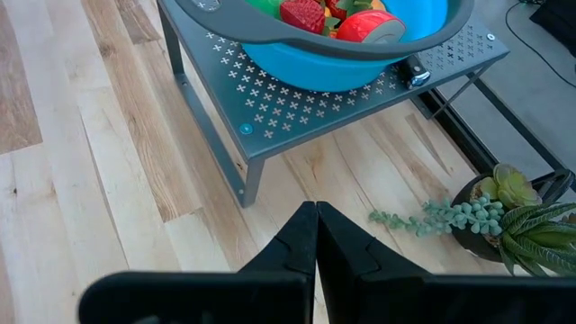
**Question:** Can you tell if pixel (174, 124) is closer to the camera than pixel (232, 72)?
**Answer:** nope

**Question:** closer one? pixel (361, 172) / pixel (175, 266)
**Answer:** pixel (175, 266)

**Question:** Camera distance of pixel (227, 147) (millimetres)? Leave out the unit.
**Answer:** 367

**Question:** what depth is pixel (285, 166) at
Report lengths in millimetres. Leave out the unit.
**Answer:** 369

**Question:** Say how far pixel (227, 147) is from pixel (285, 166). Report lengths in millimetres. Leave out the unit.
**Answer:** 77

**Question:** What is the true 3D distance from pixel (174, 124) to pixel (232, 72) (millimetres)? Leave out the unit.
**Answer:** 160

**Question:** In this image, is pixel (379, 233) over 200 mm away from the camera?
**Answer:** yep

